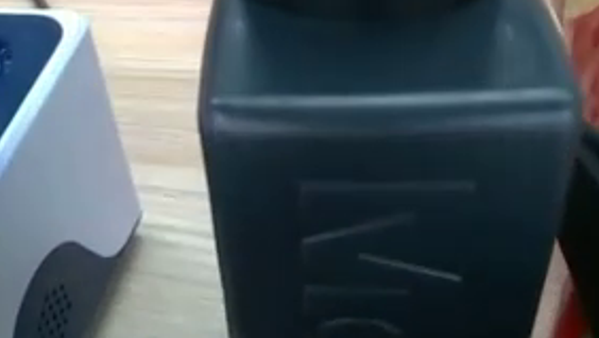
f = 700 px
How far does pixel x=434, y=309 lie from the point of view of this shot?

7.4 cm.

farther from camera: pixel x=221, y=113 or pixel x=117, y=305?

Pixel x=117, y=305.

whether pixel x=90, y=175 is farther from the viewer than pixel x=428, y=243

Yes.

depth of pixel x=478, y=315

7.4 cm.

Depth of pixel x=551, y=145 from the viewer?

6.1 cm.

